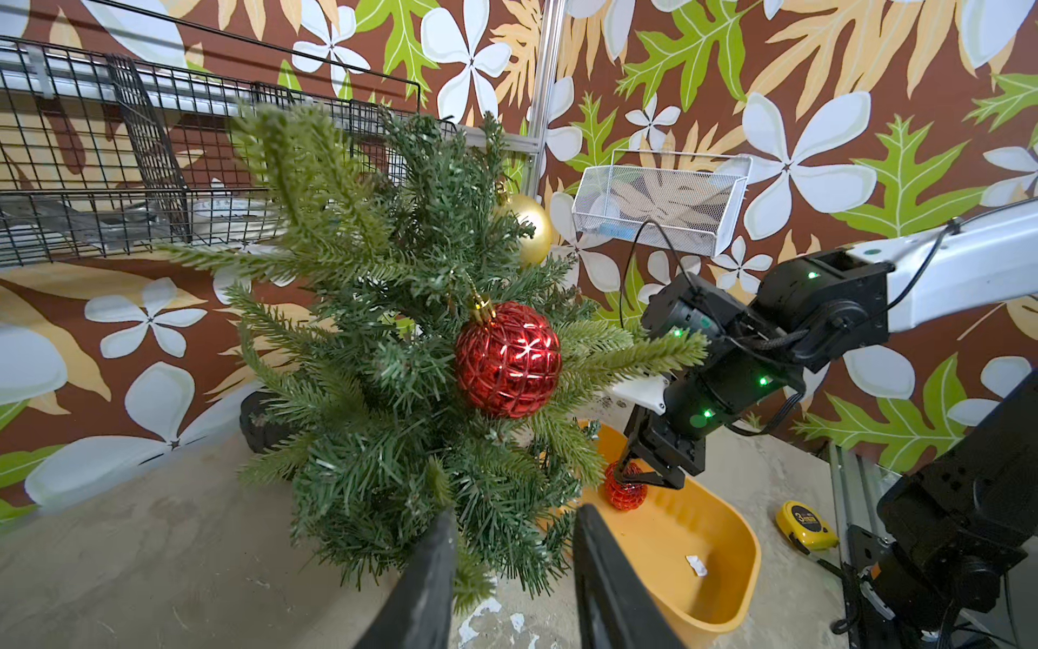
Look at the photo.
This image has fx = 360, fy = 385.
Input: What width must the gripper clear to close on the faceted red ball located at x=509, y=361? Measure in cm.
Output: From the image, the width of the faceted red ball located at x=509, y=361 is estimated at 5.0 cm.
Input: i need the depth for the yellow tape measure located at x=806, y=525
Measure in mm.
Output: From where the picture was taken, the yellow tape measure located at x=806, y=525 is about 469 mm away.
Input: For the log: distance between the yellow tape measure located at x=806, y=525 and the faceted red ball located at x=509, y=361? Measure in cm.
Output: As the crow flies, the yellow tape measure located at x=806, y=525 to the faceted red ball located at x=509, y=361 is 54.0 cm.
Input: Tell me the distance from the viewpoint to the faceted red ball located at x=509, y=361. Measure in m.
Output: The faceted red ball located at x=509, y=361 sits 0.162 m from the camera.
